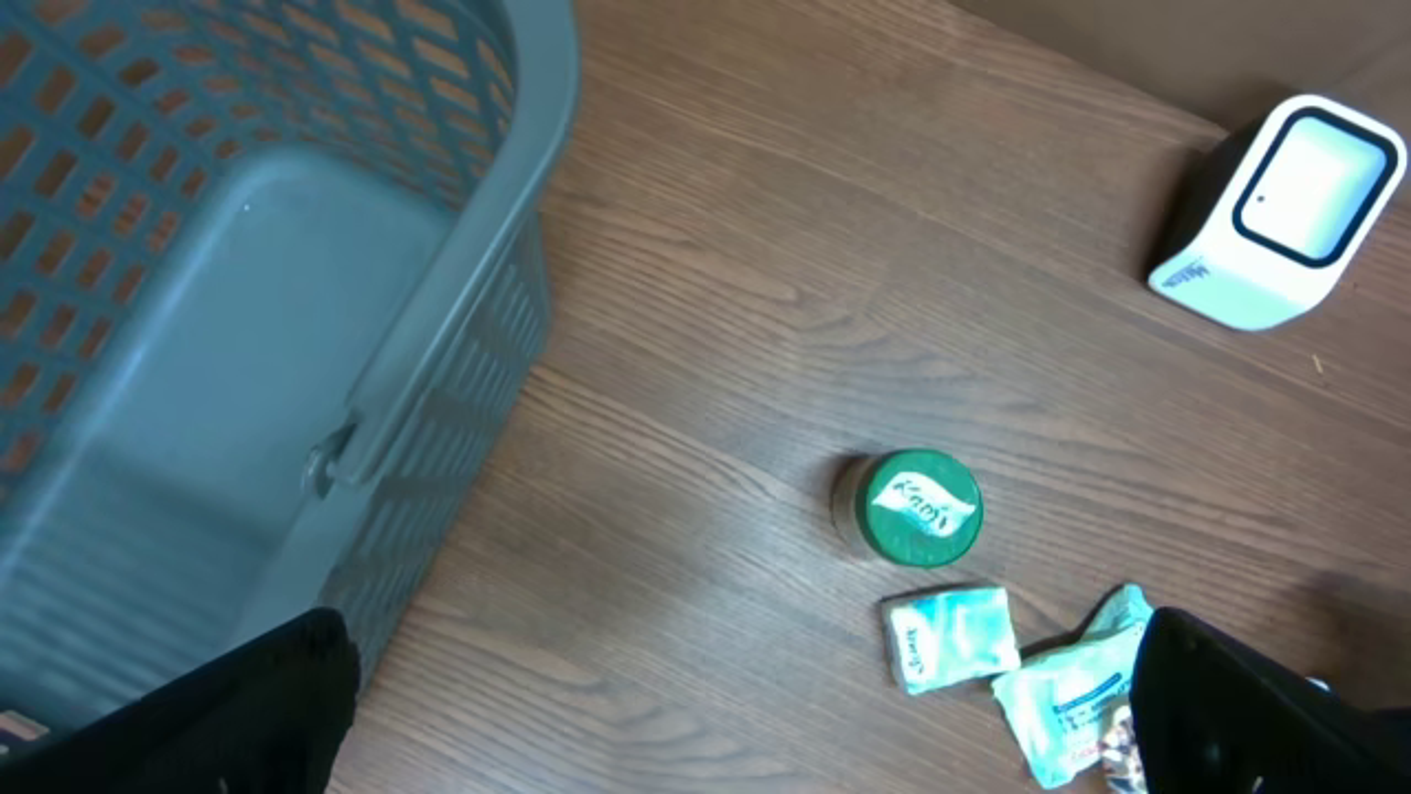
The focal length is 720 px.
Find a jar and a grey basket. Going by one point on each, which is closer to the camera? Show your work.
Jar: pixel (920, 506), depth ~ 39.0 cm
Grey basket: pixel (245, 265), depth ~ 45.0 cm
Compare the depths: 39.0 < 45.0
Answer: jar
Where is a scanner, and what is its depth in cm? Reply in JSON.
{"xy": [1284, 210], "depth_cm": 44.0}
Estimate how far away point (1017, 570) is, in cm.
47.3
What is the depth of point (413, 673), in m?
0.446
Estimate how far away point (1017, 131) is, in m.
0.519
